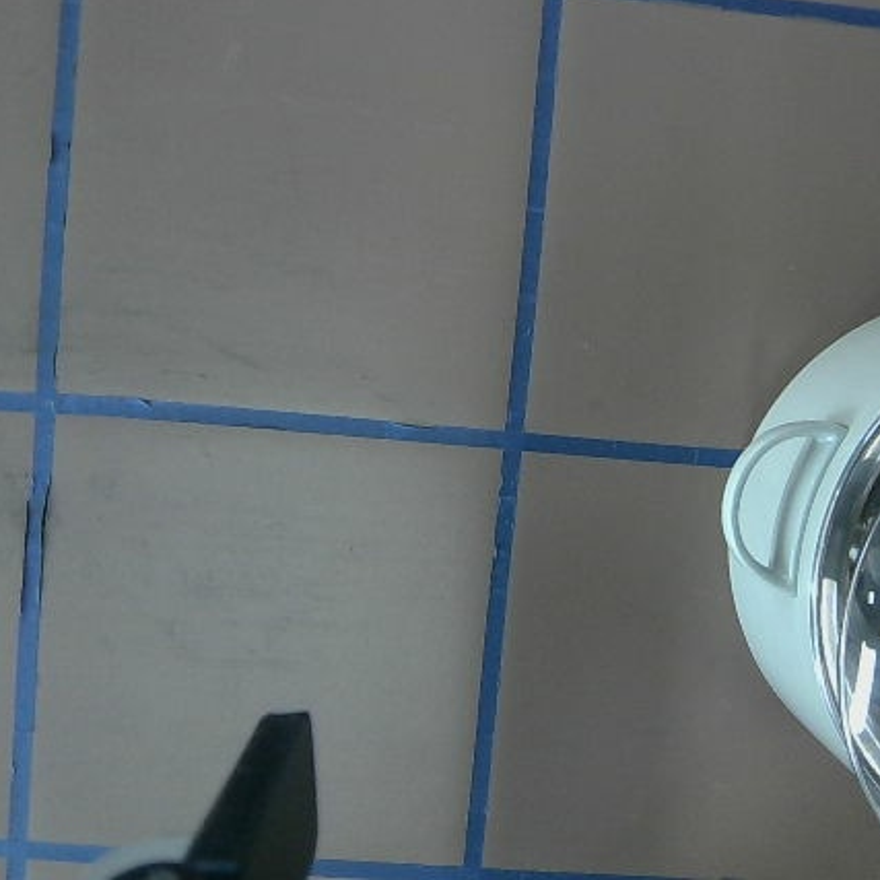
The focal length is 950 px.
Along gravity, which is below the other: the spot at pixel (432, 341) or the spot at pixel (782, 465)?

the spot at pixel (432, 341)

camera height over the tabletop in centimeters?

50.0 centimeters

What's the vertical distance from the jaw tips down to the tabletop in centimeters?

34.5 centimeters

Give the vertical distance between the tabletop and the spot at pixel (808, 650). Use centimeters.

13.3 centimeters

